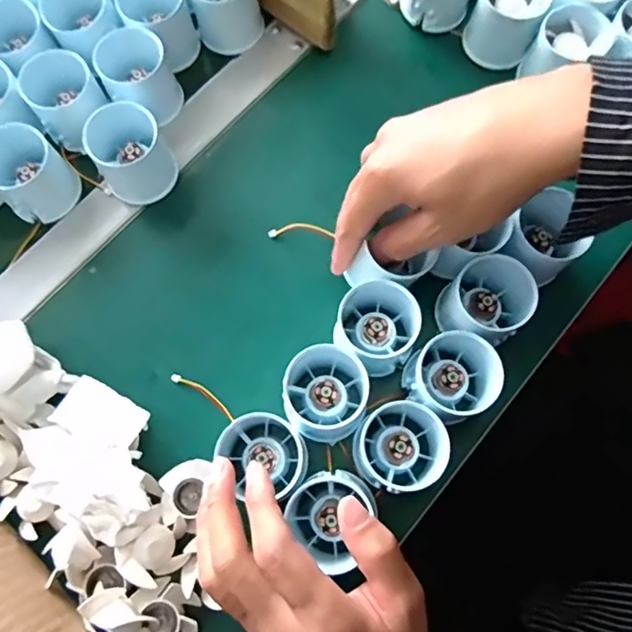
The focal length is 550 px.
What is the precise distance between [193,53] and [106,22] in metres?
0.07

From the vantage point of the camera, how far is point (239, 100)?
0.45m

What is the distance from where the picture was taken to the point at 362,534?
0.28m

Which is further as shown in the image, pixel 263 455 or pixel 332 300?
pixel 332 300

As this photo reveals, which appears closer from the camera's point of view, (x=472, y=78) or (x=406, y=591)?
(x=406, y=591)

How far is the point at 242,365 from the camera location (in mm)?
385

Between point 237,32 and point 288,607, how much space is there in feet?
1.41

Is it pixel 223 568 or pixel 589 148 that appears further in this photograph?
pixel 223 568

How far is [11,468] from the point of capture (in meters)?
0.35

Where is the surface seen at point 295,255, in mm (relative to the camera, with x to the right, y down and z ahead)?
(-15, -45, 407)

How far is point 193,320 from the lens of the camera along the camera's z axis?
395mm

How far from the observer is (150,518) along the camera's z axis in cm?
33.6

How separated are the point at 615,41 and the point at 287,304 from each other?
310 millimetres

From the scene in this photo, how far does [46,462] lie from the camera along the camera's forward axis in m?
0.33

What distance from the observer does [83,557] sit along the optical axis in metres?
0.33

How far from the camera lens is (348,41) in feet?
1.51

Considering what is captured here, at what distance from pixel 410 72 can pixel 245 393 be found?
0.986ft

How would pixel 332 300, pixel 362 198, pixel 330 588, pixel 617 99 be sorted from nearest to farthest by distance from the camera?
pixel 617 99 < pixel 330 588 < pixel 362 198 < pixel 332 300

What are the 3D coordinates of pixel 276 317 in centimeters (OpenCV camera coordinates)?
(-2.9, 0.1, 39.7)

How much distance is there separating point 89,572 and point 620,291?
2.443ft

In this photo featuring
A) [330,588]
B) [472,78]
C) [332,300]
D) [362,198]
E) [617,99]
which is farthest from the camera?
[472,78]

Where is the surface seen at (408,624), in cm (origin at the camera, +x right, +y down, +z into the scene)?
(4.7, 15.7, 27.9)

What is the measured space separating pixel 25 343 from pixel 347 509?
234mm
